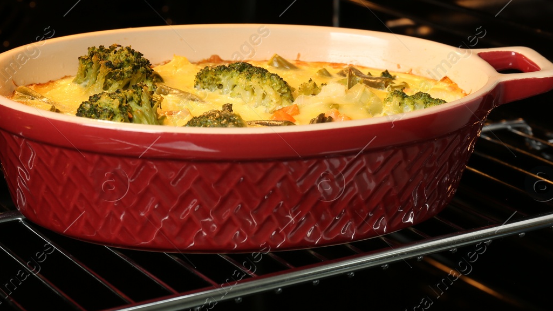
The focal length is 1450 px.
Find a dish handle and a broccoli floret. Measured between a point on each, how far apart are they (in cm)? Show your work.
Dish handle: pixel (528, 75), depth ~ 67.9 cm
Broccoli floret: pixel (246, 84), depth ~ 71.4 cm
Difference across the image ~ 13.1 cm
Depth difference = 71.4 - 67.9 = 3.5 cm
Straight-line distance = sqrt(difference across the image**2 + depth difference**2) = sqrt(13.1**2 + 3.5**2) = 13.6 cm
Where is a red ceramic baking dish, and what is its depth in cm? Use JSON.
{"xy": [231, 159], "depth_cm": 60.7}
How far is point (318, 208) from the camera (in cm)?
62.8
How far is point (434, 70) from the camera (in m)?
0.753
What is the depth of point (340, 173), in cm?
62.3
